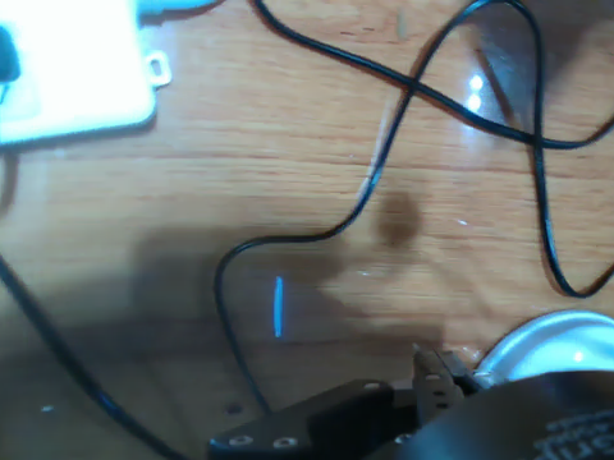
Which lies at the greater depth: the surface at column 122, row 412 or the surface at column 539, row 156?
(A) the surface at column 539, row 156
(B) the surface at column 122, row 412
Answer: (A) the surface at column 539, row 156
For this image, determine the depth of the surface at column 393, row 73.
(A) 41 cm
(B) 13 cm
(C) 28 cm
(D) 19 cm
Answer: (C) 28 cm
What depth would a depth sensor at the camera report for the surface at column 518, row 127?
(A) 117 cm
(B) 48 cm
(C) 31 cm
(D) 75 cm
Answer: (C) 31 cm
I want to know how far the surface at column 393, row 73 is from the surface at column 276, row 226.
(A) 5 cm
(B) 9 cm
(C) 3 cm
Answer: (B) 9 cm
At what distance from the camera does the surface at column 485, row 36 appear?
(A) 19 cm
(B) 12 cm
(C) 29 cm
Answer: (C) 29 cm
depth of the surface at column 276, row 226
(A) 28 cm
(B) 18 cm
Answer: (A) 28 cm
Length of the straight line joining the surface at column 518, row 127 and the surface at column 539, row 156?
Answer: 2 cm.
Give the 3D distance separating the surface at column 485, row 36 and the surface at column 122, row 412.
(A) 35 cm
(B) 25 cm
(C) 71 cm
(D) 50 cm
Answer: (B) 25 cm
